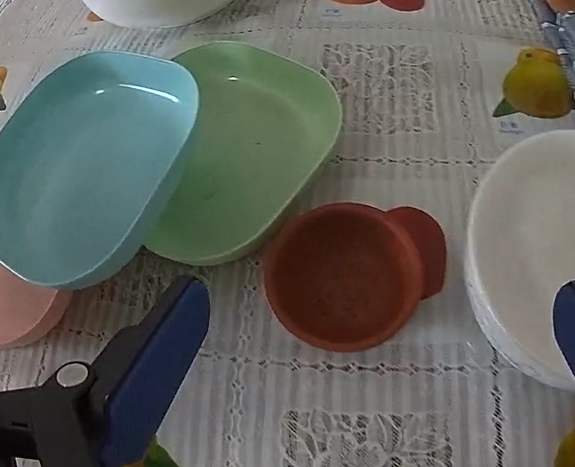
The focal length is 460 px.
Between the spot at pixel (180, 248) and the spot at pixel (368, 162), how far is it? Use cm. It comes to 11.8 cm.
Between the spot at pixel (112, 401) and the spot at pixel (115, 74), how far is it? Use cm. It comes to 23.8 cm.
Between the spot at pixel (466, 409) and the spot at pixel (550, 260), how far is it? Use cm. It comes to 8.2 cm.
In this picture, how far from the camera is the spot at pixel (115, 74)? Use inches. Roughly 10.3 in from the viewpoint.
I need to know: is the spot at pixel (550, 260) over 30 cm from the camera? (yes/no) No.
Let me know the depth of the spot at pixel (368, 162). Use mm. Roughly 262 mm from the viewpoint.
